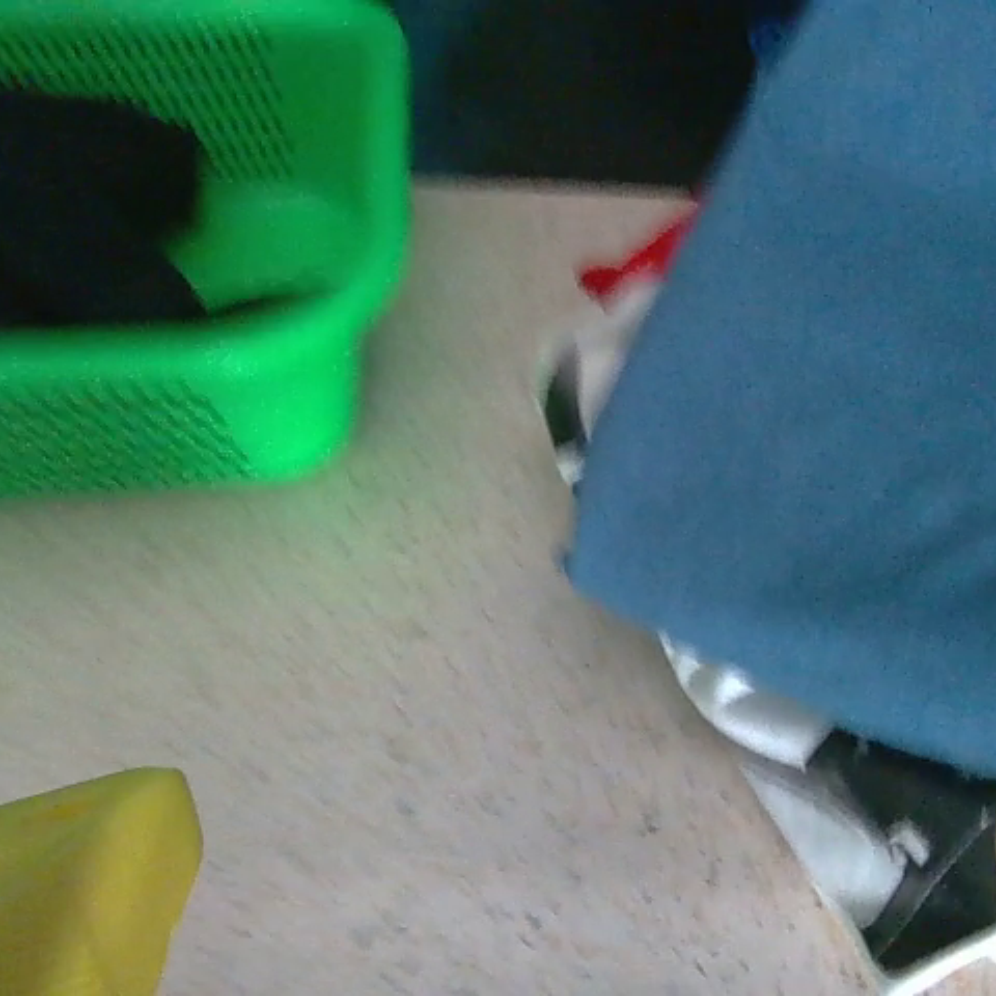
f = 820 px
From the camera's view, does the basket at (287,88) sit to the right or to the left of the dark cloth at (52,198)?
right

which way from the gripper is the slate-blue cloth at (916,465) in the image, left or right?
right

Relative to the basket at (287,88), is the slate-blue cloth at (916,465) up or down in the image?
down

